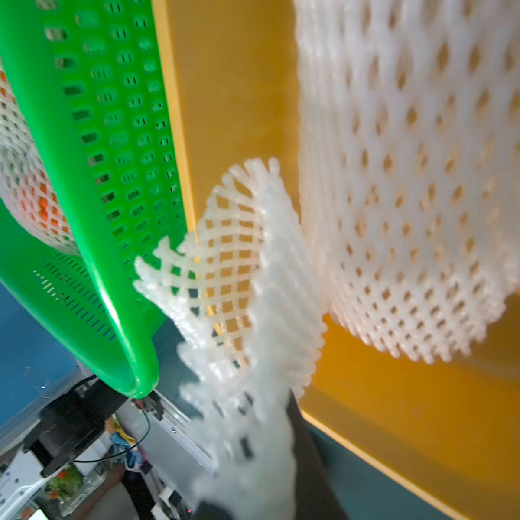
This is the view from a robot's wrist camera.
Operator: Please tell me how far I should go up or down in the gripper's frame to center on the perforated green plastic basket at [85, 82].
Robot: It's 8.9 centimeters up in the gripper's frame.
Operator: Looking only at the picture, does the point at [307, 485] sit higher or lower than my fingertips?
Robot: The point at [307, 485] is lower in the picture.
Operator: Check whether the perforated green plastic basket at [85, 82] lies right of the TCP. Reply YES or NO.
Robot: NO
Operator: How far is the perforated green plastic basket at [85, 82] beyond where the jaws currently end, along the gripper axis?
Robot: I'd say 3.6 centimeters.
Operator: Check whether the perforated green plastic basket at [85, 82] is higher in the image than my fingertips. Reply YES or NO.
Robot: YES.
